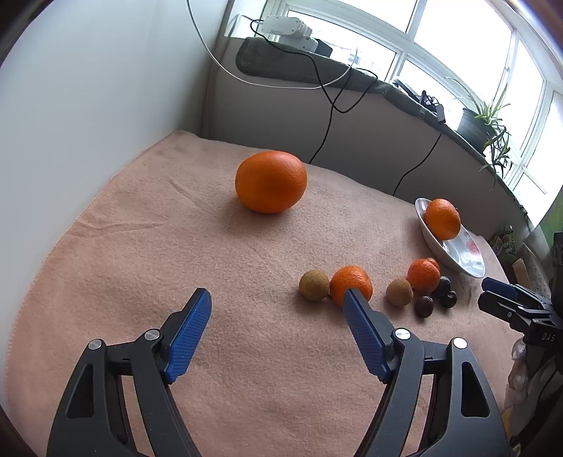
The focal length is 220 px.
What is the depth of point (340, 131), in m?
0.412
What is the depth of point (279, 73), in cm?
34.1
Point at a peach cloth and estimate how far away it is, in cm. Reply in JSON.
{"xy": [276, 380], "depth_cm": 11.3}
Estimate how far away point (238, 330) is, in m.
0.131
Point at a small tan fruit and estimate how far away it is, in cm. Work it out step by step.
Position in the image: (313, 284)
Edge pixels: (314, 269), (314, 301)
Span in the image = 301 - 269 = 32 px
Real span ≈ 2.4 cm
Distance from the camera = focal length × real span / span in the image = 220 × 2.4 / 32 = 16.5 cm
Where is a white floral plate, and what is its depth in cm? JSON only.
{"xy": [460, 252], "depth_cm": 28.3}
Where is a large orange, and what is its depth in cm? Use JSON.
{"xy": [270, 181], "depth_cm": 19.2}
